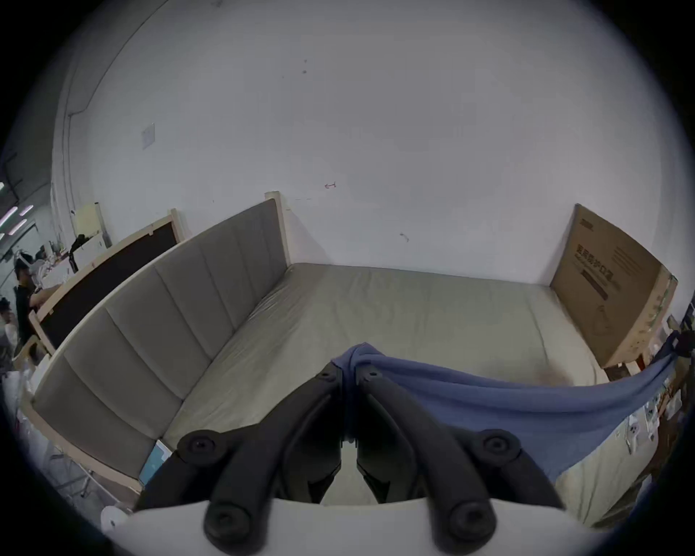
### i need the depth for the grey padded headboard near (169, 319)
0.389 m

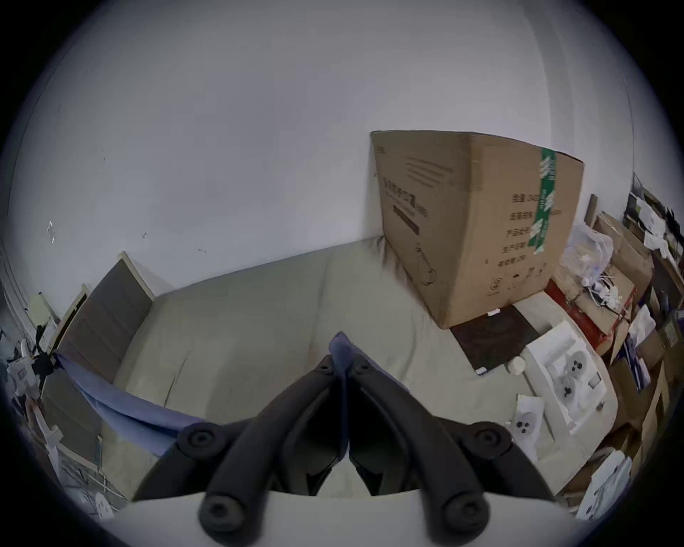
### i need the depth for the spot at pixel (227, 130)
0.599 m

